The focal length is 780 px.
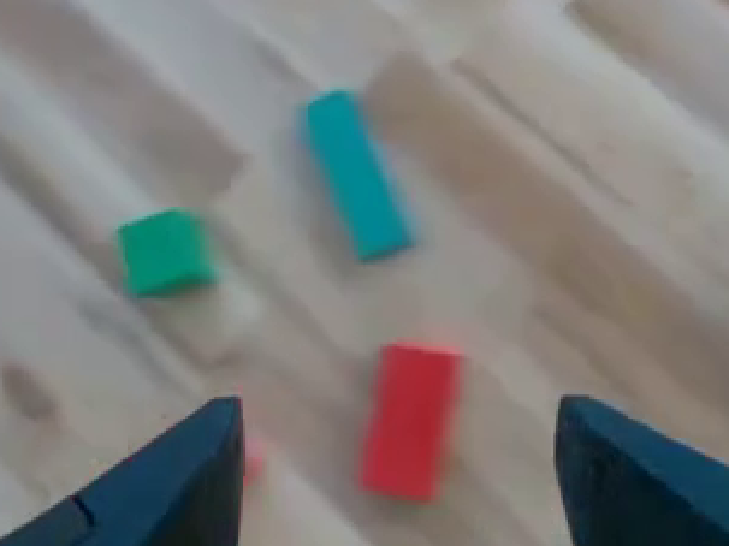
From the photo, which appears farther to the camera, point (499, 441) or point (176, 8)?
point (176, 8)

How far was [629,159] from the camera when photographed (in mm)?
334

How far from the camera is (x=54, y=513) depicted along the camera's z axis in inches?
2.73

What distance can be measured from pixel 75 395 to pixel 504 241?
0.21m

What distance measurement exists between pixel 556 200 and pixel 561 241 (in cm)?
1.8

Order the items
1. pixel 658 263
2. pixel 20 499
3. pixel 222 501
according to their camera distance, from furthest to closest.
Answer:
pixel 20 499 > pixel 658 263 > pixel 222 501

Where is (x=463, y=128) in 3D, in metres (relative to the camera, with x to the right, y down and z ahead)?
(0.043, -0.063, 0.345)

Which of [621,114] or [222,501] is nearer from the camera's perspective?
[222,501]

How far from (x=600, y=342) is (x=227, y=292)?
0.16 m

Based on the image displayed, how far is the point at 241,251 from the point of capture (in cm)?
35.2

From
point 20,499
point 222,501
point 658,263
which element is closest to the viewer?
point 222,501

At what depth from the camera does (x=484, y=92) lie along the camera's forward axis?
0.34m

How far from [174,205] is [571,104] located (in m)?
0.18

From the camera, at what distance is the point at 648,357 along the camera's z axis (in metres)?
0.33

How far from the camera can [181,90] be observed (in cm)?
36.5

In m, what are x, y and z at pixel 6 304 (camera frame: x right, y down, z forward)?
(-0.172, 0.015, 0.365)

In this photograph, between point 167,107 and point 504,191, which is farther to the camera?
point 167,107

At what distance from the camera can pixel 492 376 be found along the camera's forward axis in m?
0.33

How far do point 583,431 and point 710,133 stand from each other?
0.28 meters

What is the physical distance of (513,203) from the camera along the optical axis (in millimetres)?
339

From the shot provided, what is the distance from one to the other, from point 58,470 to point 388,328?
167 mm

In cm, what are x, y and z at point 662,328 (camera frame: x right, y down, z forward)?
(12.3, 2.3, 32.5)

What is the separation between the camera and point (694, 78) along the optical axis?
0.33 metres
